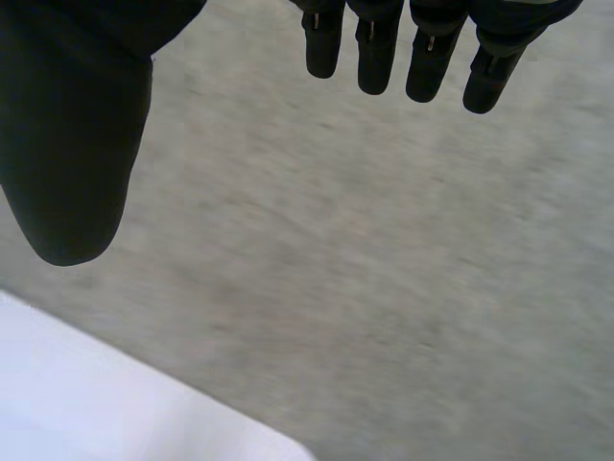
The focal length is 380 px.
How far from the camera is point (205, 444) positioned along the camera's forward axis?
19.35 inches

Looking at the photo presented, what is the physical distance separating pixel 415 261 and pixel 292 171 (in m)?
0.23

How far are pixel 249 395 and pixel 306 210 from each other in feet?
1.00

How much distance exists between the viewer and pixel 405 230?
56.4 cm

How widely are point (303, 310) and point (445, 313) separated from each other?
22.1 cm

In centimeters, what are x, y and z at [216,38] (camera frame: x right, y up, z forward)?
(-11.9, 25.6, 51.1)

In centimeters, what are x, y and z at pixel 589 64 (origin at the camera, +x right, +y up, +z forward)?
(40.9, 23.3, 53.6)

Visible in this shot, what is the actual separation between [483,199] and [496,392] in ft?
1.05

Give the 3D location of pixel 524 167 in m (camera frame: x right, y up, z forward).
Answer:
(0.327, 0.089, 0.556)

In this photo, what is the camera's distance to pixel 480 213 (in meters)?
0.56

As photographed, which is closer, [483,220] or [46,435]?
[46,435]

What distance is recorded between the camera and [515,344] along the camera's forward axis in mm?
601

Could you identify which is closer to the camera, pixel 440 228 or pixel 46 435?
pixel 46 435

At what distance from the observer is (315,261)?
56.5cm

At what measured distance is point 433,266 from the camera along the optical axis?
57.4 centimetres

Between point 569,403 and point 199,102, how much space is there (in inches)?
29.76

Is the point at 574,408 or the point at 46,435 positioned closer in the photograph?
the point at 46,435

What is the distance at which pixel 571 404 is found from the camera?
2.042 ft

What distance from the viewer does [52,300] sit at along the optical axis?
55.5 cm

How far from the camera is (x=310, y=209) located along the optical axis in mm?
552

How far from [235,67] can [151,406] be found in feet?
1.55
